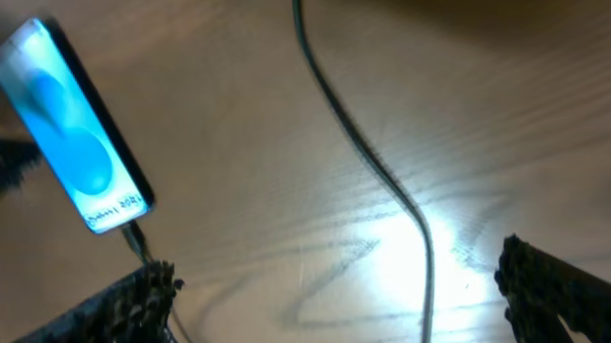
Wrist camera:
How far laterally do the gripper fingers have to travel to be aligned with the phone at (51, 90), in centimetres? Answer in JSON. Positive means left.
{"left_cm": 20.8}
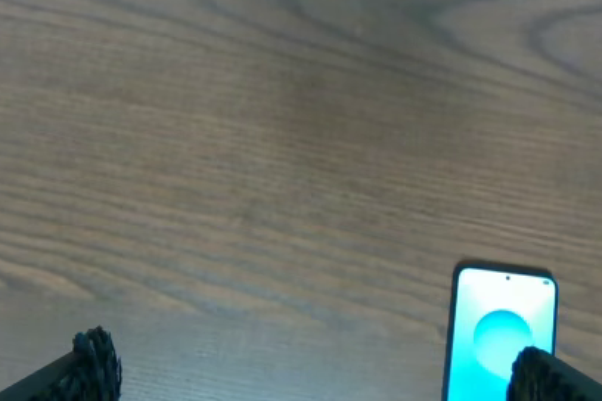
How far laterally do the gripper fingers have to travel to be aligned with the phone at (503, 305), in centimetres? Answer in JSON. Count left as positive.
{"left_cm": -13.6}
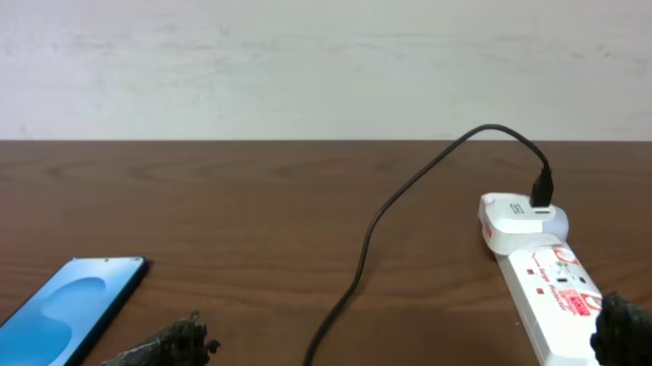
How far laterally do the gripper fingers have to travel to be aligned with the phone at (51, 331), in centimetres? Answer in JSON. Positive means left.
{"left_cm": 24.9}
